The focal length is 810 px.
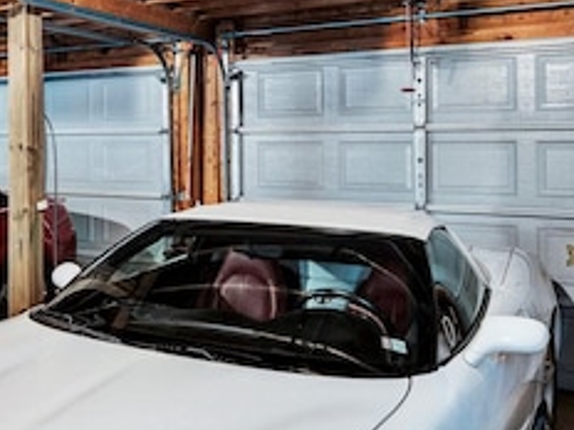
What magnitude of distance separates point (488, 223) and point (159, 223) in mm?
3441

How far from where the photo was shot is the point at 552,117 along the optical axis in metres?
5.75

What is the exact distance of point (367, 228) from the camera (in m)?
2.88

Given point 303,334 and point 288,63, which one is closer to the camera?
point 303,334

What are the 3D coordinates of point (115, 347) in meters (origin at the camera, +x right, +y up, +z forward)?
(-0.54, -0.41, 2.44)

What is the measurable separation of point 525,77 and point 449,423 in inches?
165

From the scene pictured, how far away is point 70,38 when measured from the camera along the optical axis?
7680 millimetres

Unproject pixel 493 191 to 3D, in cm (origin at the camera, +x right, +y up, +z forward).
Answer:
(147, 15, 594)

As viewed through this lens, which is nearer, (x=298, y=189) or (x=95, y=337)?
(x=95, y=337)

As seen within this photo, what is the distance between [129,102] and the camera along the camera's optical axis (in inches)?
296

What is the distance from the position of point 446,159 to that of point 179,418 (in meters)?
4.50

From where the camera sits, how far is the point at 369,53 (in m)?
6.35

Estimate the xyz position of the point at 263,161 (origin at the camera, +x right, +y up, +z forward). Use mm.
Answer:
(-213, 432, 6804)

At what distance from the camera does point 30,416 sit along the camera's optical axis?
6.30 feet

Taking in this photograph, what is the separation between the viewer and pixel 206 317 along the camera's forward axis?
8.66ft

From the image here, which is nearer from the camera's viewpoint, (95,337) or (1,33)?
(95,337)

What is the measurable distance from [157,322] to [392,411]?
0.93 m

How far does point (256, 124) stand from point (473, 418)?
4770 mm

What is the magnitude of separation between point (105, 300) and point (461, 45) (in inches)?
160

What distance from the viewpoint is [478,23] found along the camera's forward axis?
19.8 ft

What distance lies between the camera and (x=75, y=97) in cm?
786
